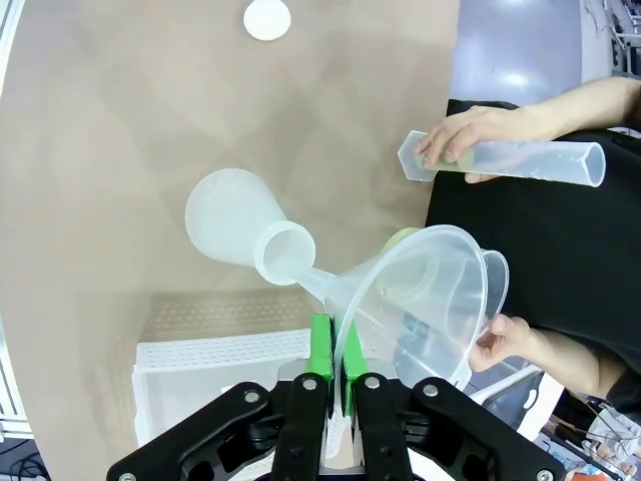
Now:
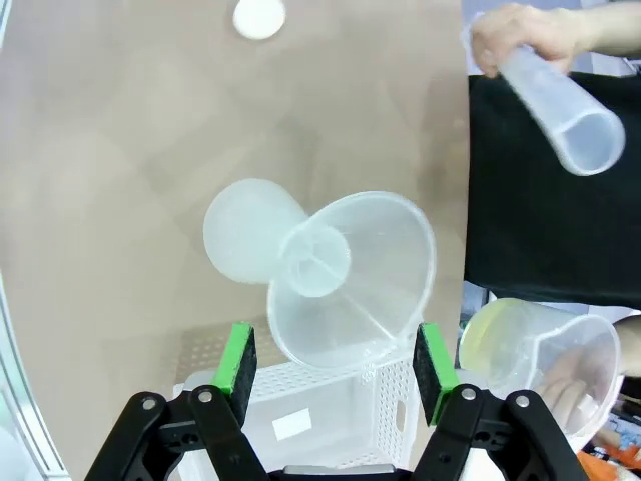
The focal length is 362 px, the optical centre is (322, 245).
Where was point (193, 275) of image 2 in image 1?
[171, 246]
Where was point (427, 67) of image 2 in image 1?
[412, 88]
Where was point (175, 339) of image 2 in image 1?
[146, 302]
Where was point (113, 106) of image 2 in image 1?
[121, 82]
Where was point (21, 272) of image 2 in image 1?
[13, 223]
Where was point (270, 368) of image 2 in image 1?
[227, 339]
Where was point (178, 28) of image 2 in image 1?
[192, 18]
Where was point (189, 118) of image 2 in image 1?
[189, 104]
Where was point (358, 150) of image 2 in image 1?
[334, 155]
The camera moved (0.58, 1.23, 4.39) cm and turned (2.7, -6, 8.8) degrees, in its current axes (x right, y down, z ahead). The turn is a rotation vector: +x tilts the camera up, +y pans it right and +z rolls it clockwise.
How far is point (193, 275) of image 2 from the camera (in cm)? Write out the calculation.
In image 1: (171, 246)
Lens distortion: too large to triangulate
Depth by eye ~ 35.2 cm
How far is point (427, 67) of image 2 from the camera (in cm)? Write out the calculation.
In image 1: (412, 88)
Lens distortion: too large to triangulate
Depth by eye ~ 43.4 cm
